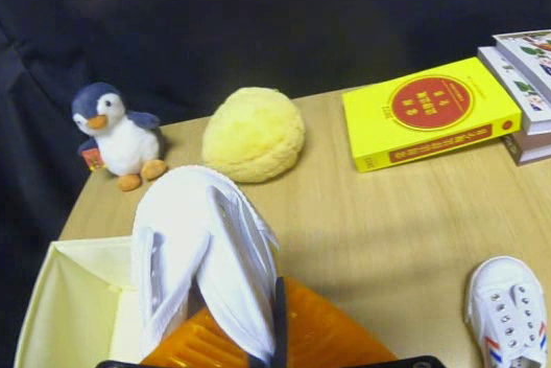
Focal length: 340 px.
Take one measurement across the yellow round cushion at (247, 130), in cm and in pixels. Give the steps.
Real span ≈ 14.8 cm
Opposite edges: (214, 112), (296, 158)
Span in the image = √((296 - 214)² + (158 - 112)²) = 94 px
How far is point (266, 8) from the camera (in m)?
0.64
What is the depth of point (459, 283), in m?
0.32
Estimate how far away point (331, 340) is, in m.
0.09
